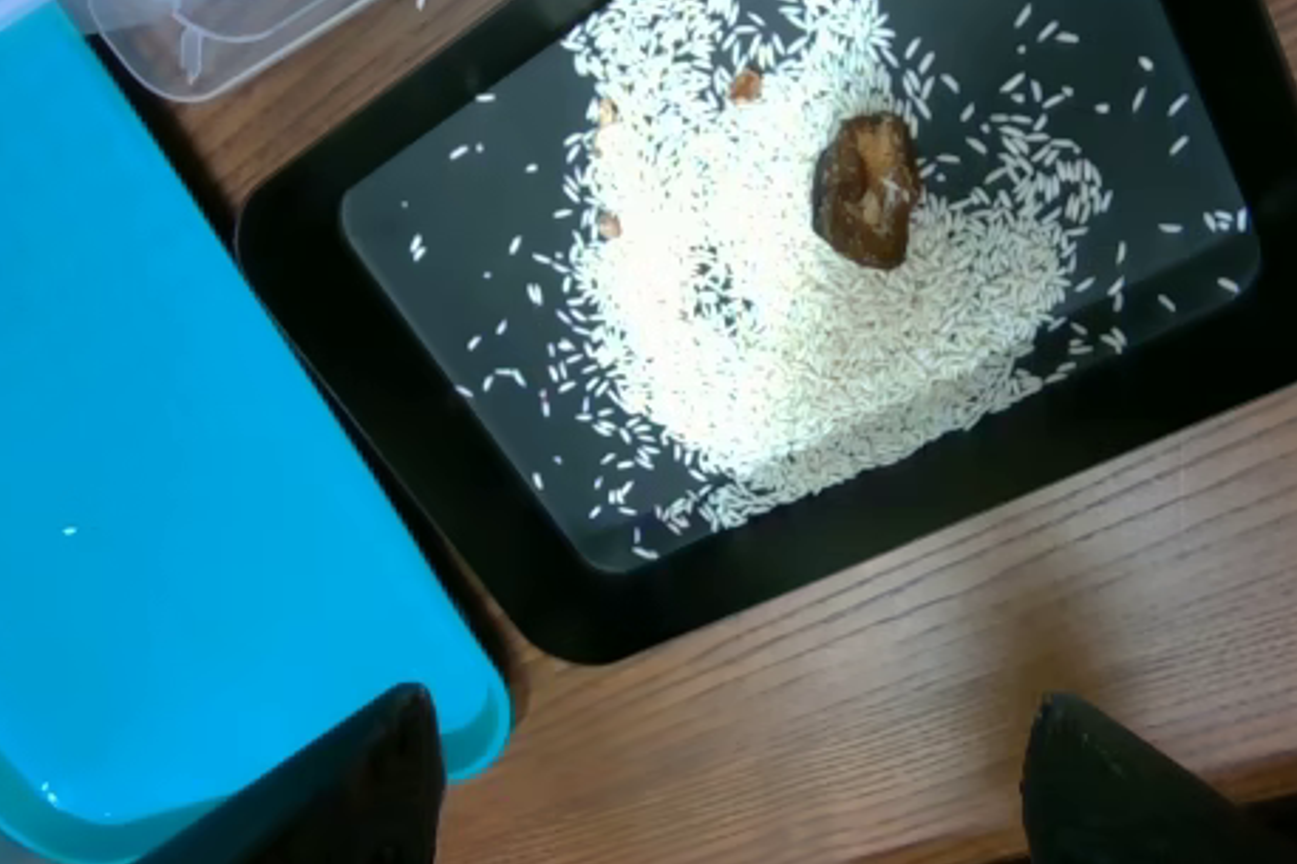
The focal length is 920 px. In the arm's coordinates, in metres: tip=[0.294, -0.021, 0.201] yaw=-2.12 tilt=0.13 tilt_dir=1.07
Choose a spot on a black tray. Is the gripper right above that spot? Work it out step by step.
Black tray: pixel (596, 613)
Spot straight below the gripper: (819, 237)
Gap right in the image ≈ -0.074 m
Gap up in the image ≈ -0.139 m
Image right, in the arm's axes = (cos(yaw), sin(yaw)) = (cos(-2.12), sin(-2.12)) = (-0.522, -0.853)
Image up, in the arm's axes = (-sin(yaw), cos(yaw)) = (0.853, -0.522)
Move = gap right × image right + gap up × image up = -0.074 × (-0.522, -0.853) + (-0.139) × (0.853, -0.522) = (-0.080, 0.136) m
Goal = tip + move = (0.294, -0.021) + (-0.080, 0.136) = (0.214, 0.115) m
Distance to move = √((-0.080)² + 0.136²) = 0.158 m
Lined up (within 0.02 m)? 0.158 ≥ 0.02, so no
